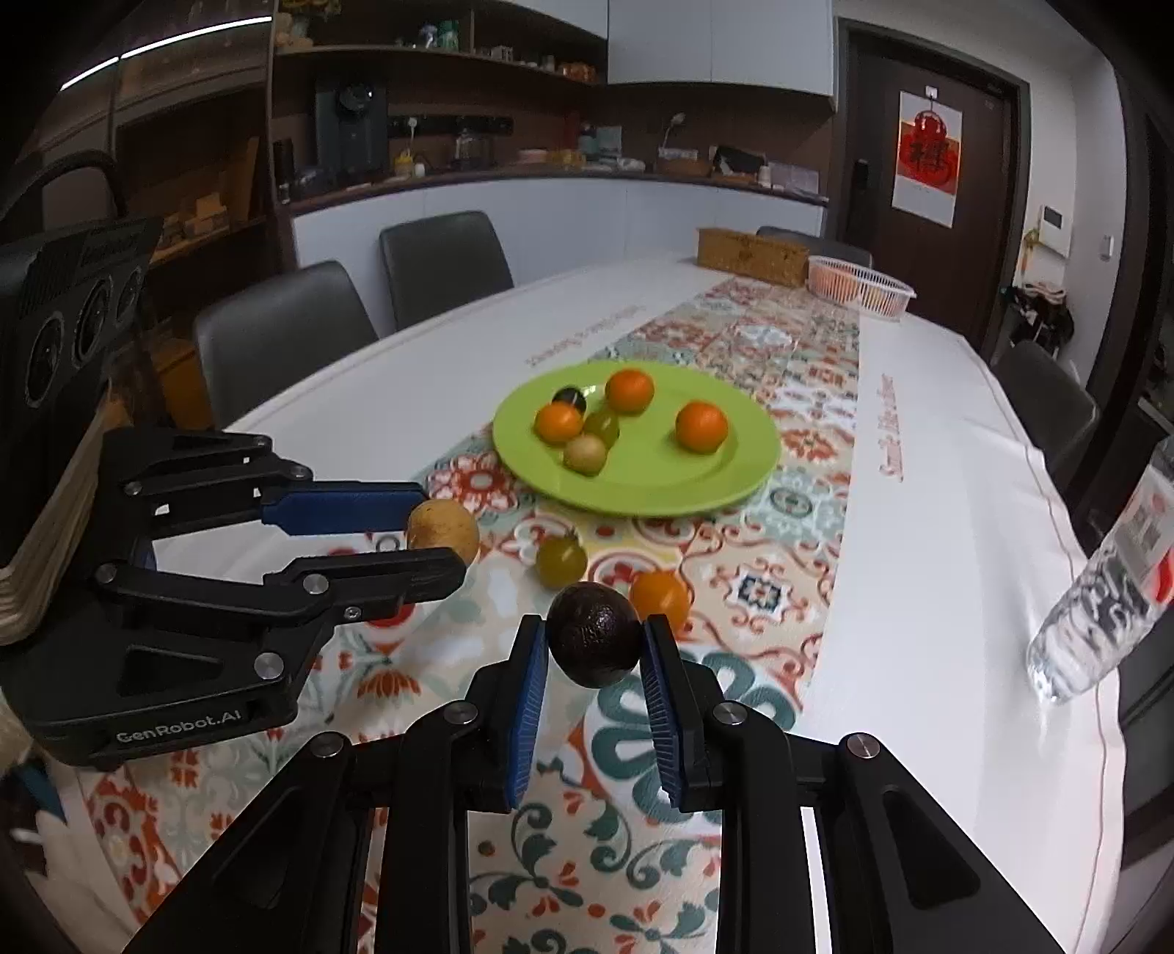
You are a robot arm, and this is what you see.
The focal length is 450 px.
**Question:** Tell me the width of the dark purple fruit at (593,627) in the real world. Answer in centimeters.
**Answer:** 2.4

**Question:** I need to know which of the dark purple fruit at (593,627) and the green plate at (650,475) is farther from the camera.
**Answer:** green plate

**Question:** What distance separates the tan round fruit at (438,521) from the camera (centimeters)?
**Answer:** 13.7

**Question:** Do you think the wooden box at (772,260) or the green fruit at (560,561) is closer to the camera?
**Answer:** green fruit

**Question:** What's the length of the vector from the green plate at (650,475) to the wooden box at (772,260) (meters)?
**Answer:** 0.832

